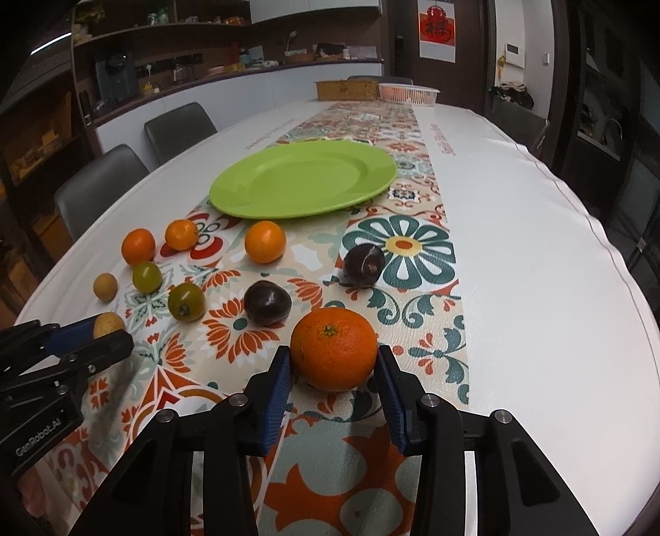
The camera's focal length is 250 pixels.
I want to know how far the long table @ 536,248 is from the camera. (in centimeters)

19.1 cm

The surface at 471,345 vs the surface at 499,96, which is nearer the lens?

the surface at 471,345

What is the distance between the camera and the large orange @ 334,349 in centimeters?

9.9 cm

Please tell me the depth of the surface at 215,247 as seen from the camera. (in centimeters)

21.5 cm

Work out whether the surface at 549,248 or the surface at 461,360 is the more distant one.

the surface at 549,248

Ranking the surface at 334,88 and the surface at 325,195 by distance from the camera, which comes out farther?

the surface at 334,88

